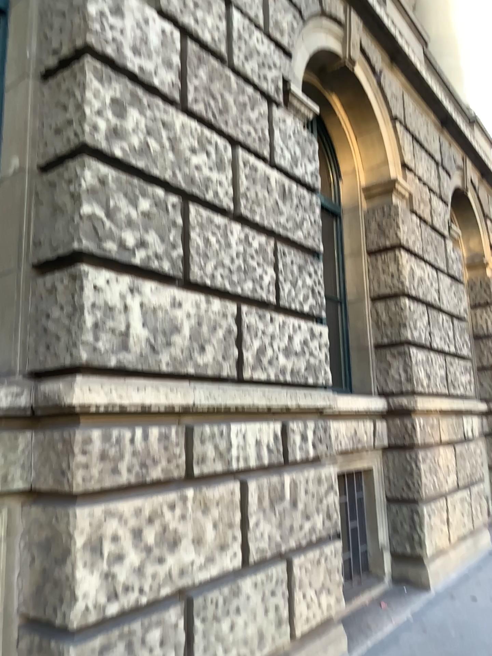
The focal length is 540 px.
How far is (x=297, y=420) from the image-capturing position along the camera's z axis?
12.2 ft

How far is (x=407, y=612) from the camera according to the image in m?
4.41

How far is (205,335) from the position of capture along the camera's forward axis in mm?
2957

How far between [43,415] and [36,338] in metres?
0.34

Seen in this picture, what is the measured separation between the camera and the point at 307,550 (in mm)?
3539

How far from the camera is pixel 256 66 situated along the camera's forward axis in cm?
386

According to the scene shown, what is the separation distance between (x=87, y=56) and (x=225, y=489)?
7.54 ft

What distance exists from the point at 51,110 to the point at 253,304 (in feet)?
5.10

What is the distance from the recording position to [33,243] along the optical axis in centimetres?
254

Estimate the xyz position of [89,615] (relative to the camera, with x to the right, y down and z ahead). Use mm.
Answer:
(-622, 1179, 2180)

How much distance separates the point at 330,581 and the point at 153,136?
3.09 meters

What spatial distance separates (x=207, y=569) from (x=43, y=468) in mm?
1039

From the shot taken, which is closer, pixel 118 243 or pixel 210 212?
pixel 118 243

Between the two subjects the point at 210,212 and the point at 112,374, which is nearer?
the point at 112,374

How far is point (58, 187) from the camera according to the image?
253cm

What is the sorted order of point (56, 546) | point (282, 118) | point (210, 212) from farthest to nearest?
1. point (282, 118)
2. point (210, 212)
3. point (56, 546)

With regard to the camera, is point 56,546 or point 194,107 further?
point 194,107

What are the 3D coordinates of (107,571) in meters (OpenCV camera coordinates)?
(-0.57, 1.04, 2.26)

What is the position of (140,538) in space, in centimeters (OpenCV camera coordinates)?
(-46, 97, 242)

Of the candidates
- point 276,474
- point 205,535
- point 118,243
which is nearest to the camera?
point 118,243

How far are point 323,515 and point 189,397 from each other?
1566 millimetres

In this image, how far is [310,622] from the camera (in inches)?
136

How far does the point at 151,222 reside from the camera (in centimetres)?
274
